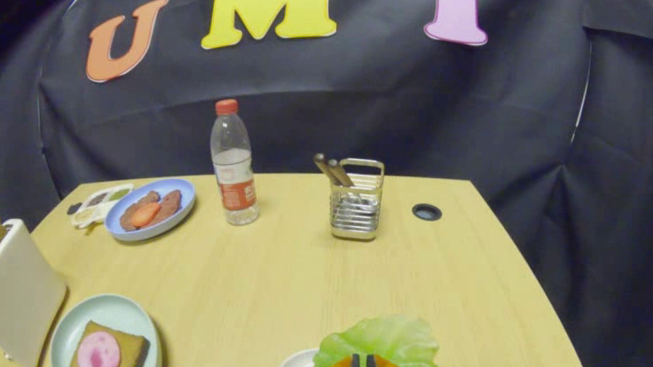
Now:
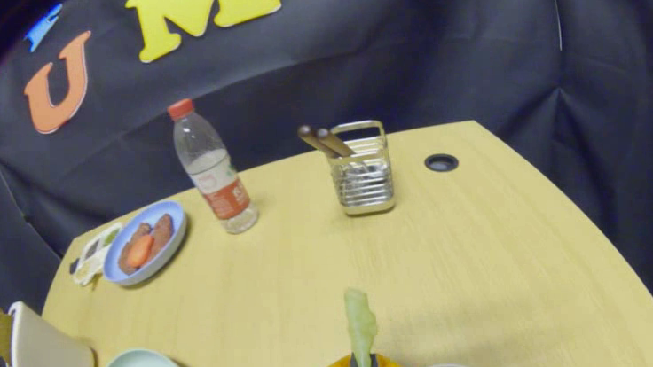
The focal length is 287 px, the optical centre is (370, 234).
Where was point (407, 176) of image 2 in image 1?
[393, 216]
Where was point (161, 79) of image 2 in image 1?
[213, 68]
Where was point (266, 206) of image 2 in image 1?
[268, 209]
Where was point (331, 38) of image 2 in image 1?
[371, 76]
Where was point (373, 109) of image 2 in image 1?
[382, 150]
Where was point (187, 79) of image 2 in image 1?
[234, 76]
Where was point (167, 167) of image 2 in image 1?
[190, 149]
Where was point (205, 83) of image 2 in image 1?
[248, 85]
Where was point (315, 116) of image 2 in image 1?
[330, 143]
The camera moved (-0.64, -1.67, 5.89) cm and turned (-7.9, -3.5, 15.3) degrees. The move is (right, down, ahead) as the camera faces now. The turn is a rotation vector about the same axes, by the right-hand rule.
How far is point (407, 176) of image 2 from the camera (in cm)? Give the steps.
Same point in image 1: (393, 216)
Lens distortion: too large to triangulate
Depth by eye ≈ 44.1 cm
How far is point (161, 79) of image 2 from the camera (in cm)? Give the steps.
Same point in image 1: (213, 68)
Lens distortion: too large to triangulate
Depth by eye ≈ 42.6 cm
